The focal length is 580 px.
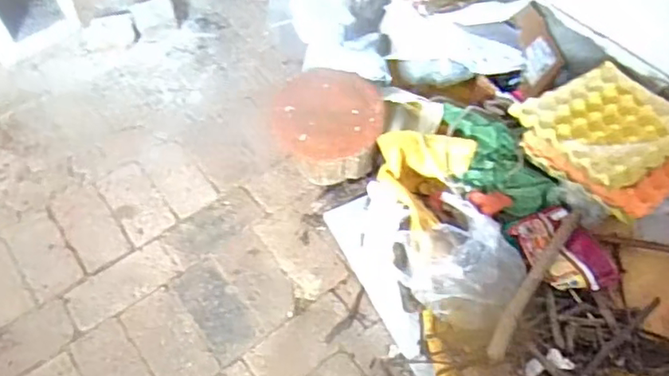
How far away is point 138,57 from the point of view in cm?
164.4

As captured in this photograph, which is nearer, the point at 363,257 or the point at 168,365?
the point at 168,365

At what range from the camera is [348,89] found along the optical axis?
52.96 inches

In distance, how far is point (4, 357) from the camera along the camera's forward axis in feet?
3.833

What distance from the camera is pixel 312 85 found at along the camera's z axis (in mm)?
1377

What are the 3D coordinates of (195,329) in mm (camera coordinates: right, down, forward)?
(-286, 291, 1201)

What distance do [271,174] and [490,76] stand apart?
23.04 inches

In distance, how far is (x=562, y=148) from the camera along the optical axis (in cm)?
118.7

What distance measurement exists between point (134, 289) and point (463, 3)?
3.573 feet

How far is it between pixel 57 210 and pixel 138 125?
0.292 m

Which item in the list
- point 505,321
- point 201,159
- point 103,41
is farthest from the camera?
point 103,41

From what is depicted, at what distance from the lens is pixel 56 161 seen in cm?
145.2

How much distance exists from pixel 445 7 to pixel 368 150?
51.7 centimetres

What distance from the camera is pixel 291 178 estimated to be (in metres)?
1.421

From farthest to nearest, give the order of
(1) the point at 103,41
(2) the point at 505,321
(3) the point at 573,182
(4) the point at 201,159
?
(1) the point at 103,41 → (4) the point at 201,159 → (3) the point at 573,182 → (2) the point at 505,321

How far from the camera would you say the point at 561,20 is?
55.75 inches

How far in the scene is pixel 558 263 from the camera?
120.6 cm

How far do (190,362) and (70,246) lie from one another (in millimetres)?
400

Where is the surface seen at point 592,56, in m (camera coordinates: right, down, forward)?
(0.625, -0.319, 1.412)

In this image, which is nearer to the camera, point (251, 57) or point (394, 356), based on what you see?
point (394, 356)

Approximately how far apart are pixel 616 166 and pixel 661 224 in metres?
0.296

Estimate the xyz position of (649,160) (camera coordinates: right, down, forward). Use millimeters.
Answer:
(616, -54, 1142)

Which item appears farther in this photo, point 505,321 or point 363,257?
point 363,257
